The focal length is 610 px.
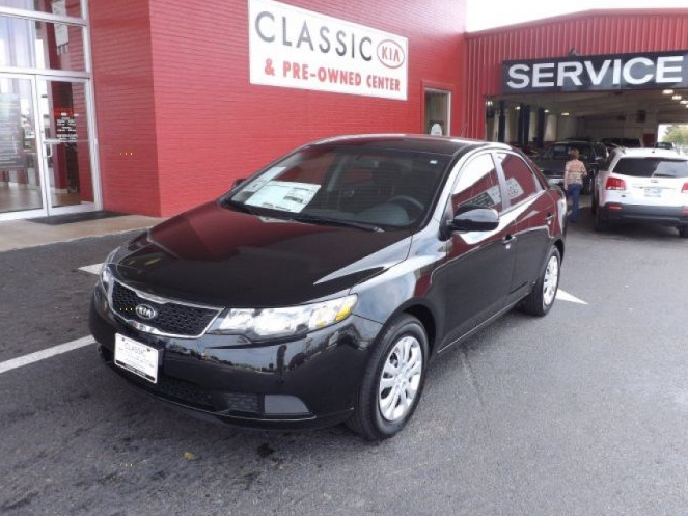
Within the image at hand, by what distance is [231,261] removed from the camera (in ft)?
10.2

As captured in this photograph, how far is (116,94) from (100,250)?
3.65 meters

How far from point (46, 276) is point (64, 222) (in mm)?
3407

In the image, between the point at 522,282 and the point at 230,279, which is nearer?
the point at 230,279

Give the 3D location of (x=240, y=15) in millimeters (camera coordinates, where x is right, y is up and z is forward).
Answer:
(-1858, 4347, 10866)

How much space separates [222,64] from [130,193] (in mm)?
2752

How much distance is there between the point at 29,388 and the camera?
144 inches

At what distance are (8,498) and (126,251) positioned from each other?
4.54 ft

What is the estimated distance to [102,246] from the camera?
7795mm

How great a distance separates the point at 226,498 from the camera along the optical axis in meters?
2.69

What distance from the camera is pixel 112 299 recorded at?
124 inches

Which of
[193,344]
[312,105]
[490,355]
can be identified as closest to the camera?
[193,344]

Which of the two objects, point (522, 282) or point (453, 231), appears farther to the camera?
point (522, 282)

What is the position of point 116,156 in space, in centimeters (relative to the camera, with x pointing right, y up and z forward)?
(-386, 173, 1026)

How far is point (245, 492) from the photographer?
2.75 m

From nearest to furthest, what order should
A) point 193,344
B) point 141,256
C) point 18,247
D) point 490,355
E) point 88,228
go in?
1. point 193,344
2. point 141,256
3. point 490,355
4. point 18,247
5. point 88,228

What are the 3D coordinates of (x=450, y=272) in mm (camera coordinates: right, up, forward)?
(632, -86, 3630)

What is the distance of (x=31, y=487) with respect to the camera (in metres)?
2.70

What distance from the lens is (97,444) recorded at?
3.06 metres

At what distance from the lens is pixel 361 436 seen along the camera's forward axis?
321cm

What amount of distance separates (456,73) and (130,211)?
38.3 feet

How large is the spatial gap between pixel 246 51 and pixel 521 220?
7.90 metres

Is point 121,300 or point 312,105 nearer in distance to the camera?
point 121,300
